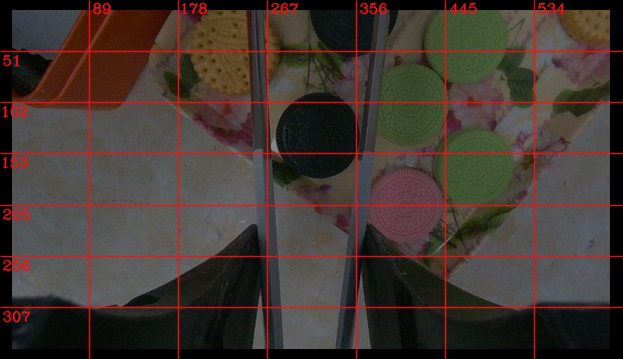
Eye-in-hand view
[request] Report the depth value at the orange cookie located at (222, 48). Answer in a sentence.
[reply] The picture puts the orange cookie located at (222, 48) at a depth of 190 millimetres.
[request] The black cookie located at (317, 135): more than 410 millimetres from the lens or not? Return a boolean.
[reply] false
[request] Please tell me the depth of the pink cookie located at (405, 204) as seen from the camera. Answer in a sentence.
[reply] Measured from the camera, the pink cookie located at (405, 204) is 204 millimetres away.
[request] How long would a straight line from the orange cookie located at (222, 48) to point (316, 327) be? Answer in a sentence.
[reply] Taking depth into account, the orange cookie located at (222, 48) and point (316, 327) are 179 millimetres apart.
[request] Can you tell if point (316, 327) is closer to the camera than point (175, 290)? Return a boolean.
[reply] false
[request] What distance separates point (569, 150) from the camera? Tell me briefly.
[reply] The z-distance from the camera to point (569, 150) is 205 millimetres.
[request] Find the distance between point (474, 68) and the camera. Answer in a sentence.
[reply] The estimated depth of point (474, 68) from the camera is 187 millimetres.
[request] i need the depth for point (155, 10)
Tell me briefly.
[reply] The depth of point (155, 10) is 176 millimetres.
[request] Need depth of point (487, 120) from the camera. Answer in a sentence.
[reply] As far as I can tell, point (487, 120) is 200 millimetres from the camera.
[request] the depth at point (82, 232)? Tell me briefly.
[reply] The camera depth at point (82, 232) is 225 millimetres.
